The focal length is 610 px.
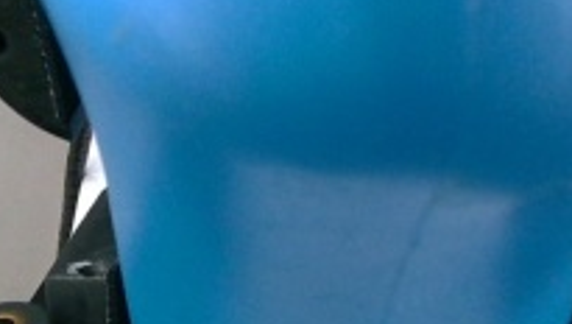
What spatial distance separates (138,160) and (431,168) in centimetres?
2.5

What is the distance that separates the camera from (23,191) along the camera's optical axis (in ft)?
3.903

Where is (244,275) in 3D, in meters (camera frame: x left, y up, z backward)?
(0.004, -0.011, -0.057)

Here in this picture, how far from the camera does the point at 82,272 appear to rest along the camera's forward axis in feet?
0.261

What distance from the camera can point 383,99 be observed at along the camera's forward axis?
0.043 m

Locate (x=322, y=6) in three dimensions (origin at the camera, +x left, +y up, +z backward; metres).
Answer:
(-0.002, 0.010, -0.040)

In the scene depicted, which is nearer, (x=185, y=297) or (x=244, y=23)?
(x=244, y=23)

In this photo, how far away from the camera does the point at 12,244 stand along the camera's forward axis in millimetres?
1092

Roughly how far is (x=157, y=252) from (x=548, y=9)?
0.134 feet

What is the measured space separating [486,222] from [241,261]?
0.022 metres

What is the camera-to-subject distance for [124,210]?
61 mm

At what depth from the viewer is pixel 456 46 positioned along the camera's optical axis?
0.136ft

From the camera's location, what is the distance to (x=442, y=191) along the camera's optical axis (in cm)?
4.8

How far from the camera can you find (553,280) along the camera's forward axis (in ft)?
0.196

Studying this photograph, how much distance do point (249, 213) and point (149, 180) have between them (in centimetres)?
1.0

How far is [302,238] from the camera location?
0.052 m

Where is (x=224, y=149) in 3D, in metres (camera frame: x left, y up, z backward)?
(0.005, 0.001, -0.048)
